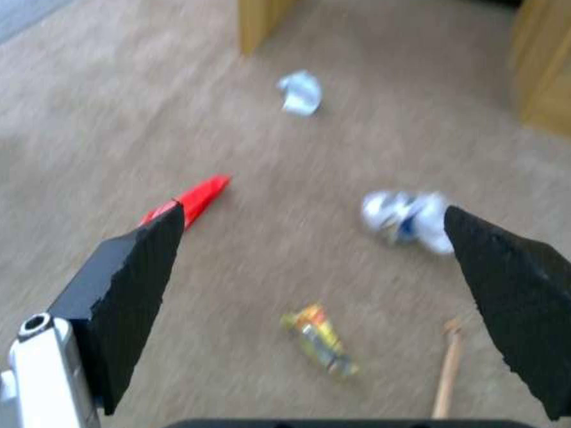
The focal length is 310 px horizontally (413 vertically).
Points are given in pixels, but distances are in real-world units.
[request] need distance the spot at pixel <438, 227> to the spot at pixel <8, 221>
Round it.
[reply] approx. 28 inches
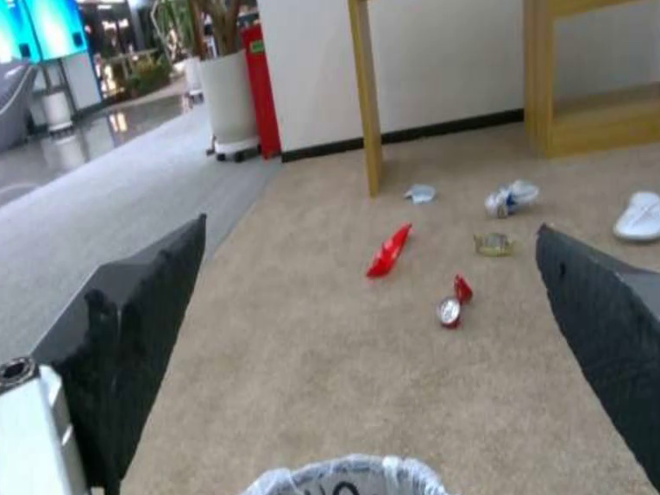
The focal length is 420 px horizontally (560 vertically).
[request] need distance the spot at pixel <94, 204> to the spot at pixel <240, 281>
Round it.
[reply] approx. 65 inches
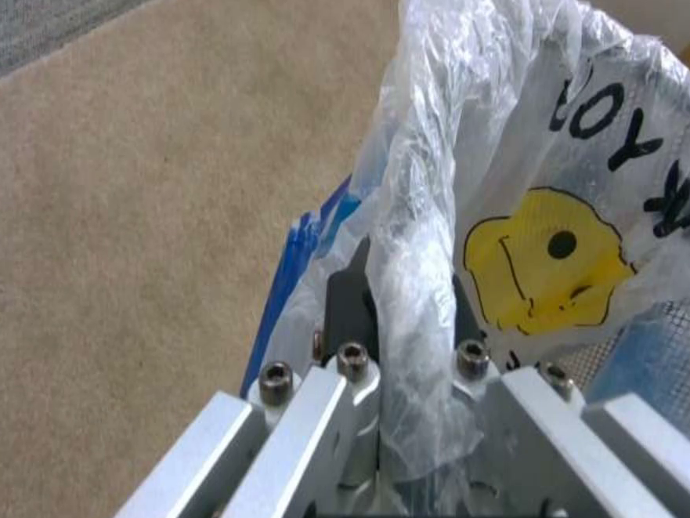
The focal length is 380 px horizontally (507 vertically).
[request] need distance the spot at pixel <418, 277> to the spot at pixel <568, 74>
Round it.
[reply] approx. 4 inches
